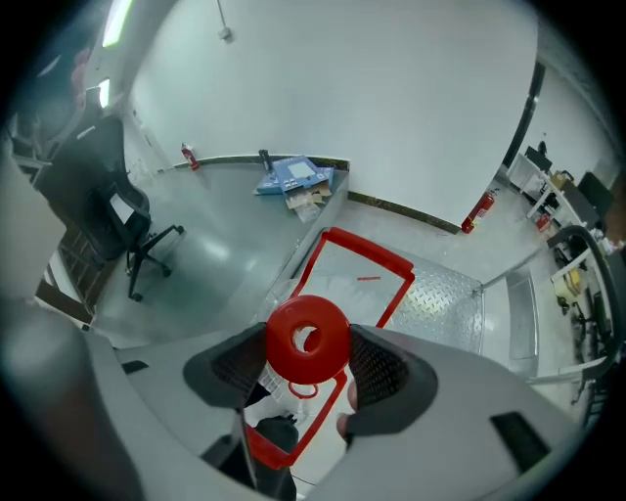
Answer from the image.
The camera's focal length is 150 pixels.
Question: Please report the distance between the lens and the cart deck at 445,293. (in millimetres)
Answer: 577 millimetres

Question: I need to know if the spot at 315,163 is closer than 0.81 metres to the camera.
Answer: nope

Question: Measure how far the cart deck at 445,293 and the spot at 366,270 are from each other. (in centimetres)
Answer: 42.8 centimetres

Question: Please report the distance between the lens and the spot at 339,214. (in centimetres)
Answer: 123.3 centimetres

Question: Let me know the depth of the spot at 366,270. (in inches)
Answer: 28.9 inches

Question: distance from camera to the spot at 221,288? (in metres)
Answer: 0.649 metres

